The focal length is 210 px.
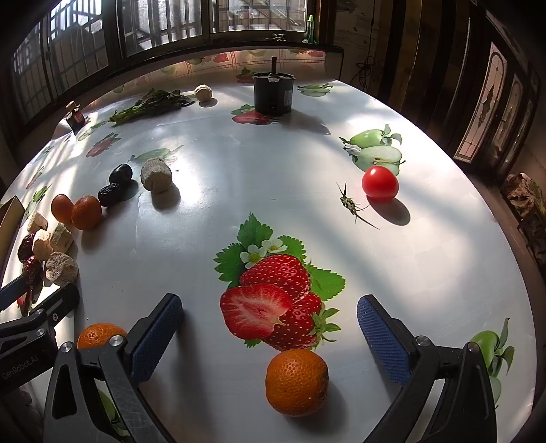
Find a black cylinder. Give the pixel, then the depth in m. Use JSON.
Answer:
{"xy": [274, 92], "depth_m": 0.239}

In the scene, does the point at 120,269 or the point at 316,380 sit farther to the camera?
the point at 120,269

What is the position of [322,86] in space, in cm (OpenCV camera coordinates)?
(11.4, -32.0, 35.6)

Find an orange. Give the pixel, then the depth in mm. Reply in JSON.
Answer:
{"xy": [296, 382], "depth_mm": 63}

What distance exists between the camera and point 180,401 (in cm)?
7.6

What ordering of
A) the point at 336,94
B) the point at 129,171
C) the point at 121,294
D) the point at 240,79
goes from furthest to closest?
the point at 240,79
the point at 336,94
the point at 129,171
the point at 121,294

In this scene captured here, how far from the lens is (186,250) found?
13.2 cm

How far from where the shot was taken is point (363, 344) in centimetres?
9.6

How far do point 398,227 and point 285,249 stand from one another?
9.4cm

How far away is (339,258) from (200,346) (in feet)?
0.323

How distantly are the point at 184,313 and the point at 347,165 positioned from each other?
19.2 centimetres

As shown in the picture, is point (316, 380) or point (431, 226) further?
point (431, 226)

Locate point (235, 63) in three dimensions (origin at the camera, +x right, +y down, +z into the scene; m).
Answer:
(-0.087, -0.442, 0.396)

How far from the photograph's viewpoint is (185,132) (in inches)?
9.37

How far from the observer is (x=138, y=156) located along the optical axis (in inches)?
8.21

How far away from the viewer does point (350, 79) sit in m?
0.951

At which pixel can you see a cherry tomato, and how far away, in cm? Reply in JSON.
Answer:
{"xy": [379, 182], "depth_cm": 14.6}

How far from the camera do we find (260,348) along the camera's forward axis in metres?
0.097

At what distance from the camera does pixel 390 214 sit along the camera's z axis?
15.2cm
